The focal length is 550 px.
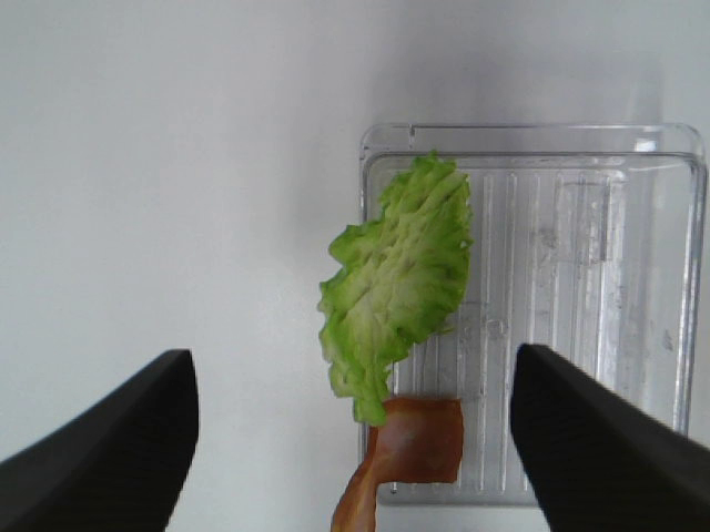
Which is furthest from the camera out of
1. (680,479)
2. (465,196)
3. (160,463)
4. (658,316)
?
(658,316)

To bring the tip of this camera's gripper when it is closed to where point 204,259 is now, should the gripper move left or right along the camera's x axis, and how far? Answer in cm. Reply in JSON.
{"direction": "left", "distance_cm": 7.2}

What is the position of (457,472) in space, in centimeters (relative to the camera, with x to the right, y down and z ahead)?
(5.2, 11.5, 27.5)

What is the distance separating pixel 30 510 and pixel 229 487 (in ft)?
0.791

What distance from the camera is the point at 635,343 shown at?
10.65 inches

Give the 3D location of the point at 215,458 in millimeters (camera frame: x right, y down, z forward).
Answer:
(-70, 110, 281)

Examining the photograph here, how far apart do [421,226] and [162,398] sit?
0.153 metres

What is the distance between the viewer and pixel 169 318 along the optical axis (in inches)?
10.70

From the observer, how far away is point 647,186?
0.262 metres

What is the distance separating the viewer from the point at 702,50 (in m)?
0.255

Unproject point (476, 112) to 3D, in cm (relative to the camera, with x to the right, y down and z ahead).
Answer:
(5.8, -6.1, 25.9)

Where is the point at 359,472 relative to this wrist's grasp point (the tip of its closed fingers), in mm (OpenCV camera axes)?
(3, 57, 91)

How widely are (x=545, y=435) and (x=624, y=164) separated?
19.6 centimetres

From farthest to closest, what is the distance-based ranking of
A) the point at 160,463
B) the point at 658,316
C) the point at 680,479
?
the point at 658,316, the point at 160,463, the point at 680,479

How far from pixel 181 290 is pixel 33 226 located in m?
0.076

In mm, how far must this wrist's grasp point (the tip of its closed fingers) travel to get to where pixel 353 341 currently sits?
73

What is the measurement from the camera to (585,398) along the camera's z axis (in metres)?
0.093

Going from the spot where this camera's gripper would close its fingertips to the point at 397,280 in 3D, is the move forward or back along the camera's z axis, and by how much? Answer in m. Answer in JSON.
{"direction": "forward", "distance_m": 0.122}

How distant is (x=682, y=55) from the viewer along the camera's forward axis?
0.837ft

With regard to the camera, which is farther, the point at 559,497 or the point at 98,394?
the point at 98,394

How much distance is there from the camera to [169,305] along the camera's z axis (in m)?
0.271

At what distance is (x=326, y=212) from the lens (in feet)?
0.869

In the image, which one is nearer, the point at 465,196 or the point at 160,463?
the point at 160,463

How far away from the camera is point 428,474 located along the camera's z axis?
27.5cm

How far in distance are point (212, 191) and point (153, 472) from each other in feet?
0.598

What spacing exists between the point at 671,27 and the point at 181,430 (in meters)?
0.268
